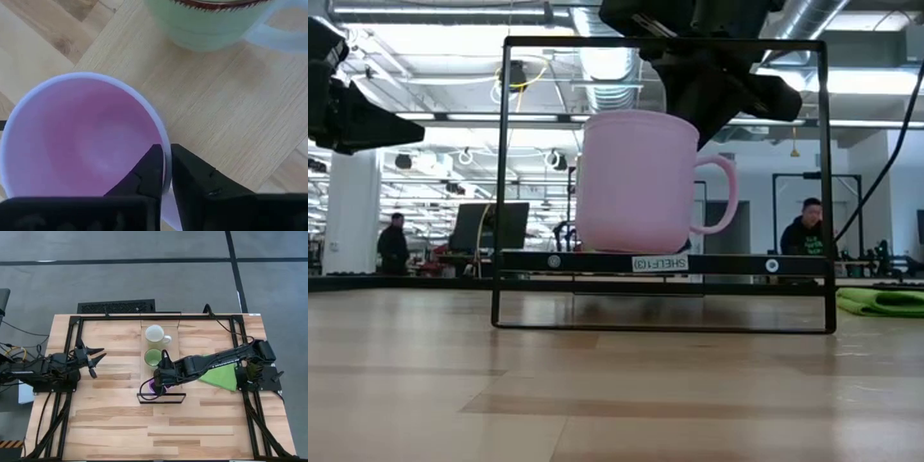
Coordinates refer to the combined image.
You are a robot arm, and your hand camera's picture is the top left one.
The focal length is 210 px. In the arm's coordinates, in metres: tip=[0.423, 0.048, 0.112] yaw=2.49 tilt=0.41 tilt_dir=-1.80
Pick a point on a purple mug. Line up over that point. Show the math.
Purple mug: pixel (82, 137)
Going straight down, the gripper lands at: (172, 136)
Offset right in the picture ≈ -0.059 m
Offset up in the picture ≈ 0.004 m
Picture right, in the arm's axes = (cos(yaw), sin(yaw)) = (cos(2.49), sin(2.49)) = (-0.795, 0.606)
Picture up, in the arm's axes = (-sin(yaw), cos(yaw)) = (-0.606, -0.795)
Move = offset right × picture right + offset up × picture up = -0.059 × (-0.795, 0.606) + 0.004 × (-0.606, -0.795) = (0.044, -0.039) m
Goal = tip + move = (0.423, 0.048) + (0.044, -0.039) = (0.467, 0.009) m
Length of the move = √(0.044² + (-0.039)²) = 0.059 m
Lined up to begin with (within 0.02 m)? 0.059 ≥ 0.02, so no
